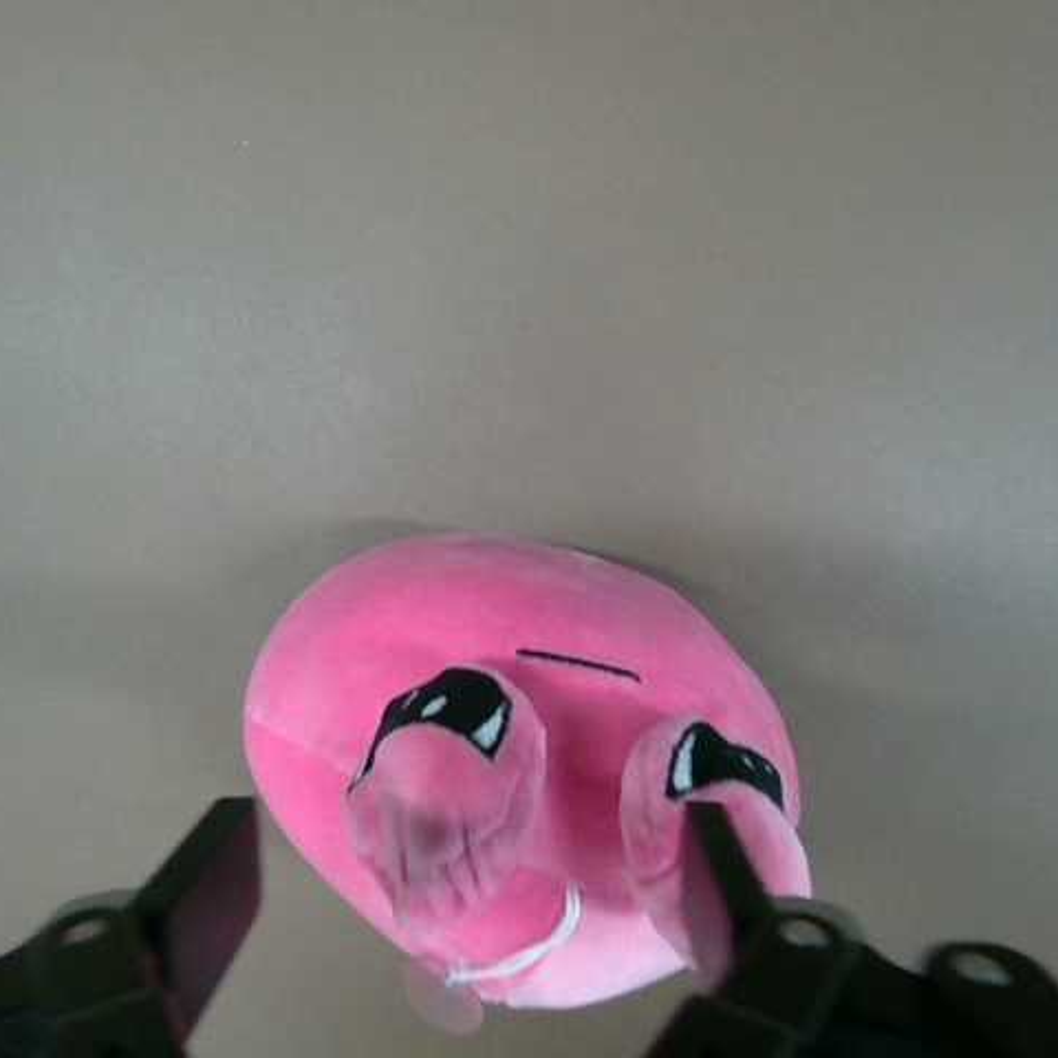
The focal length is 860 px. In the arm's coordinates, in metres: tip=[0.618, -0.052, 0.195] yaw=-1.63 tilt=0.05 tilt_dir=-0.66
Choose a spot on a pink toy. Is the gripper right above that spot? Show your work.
Pink toy: at (488, 717)
Spot straight below the gripper: (471, 834)
Error right in the picture ≈ 0.004 m
Error up in the picture ≈ 0.021 m
Picture right, in the arm's axes = (cos(yaw), sin(yaw)) = (cos(-1.63), sin(-1.63)) = (-0.059, -0.998)
Picture up, in the arm's axes = (-sin(yaw), cos(yaw)) = (0.998, -0.059)
Move = error right × picture right + error up × picture up = 0.004 × (-0.059, -0.998) + 0.021 × (0.998, -0.059) = (0.021, -0.005) m
Goal = tip + move = (0.618, -0.052) + (0.021, -0.005) = (0.639, -0.057) m
Length of the move = √(0.021² + (-0.005)²) = 0.022 m
Lined up (within 0.02 m)? 0.022 ≥ 0.02, so no
